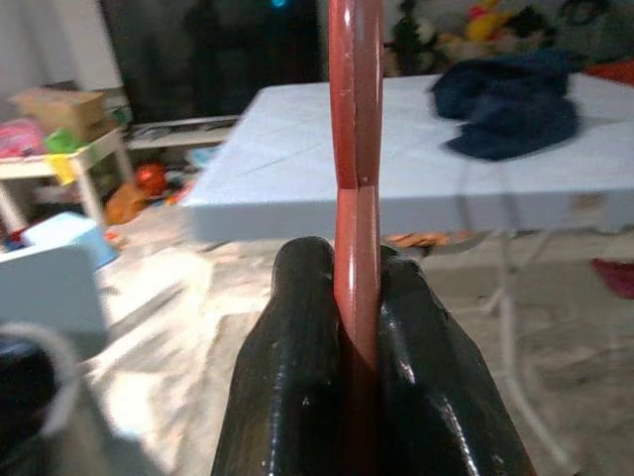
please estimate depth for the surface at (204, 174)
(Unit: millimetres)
Looking through the camera, the surface at (204, 174) is about 472 millimetres away.
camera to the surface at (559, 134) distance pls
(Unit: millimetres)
The surface at (559, 134) sits 491 millimetres from the camera.
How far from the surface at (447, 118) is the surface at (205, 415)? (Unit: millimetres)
Taking depth into account, the surface at (205, 415) and the surface at (447, 118) are 891 millimetres apart.
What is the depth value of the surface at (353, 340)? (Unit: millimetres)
The surface at (353, 340) is at a depth of 67 millimetres.
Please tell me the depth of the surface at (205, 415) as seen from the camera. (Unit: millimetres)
The depth of the surface at (205, 415) is 1011 millimetres.
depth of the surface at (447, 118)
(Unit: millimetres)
From the look of it, the surface at (447, 118) is 609 millimetres from the camera.
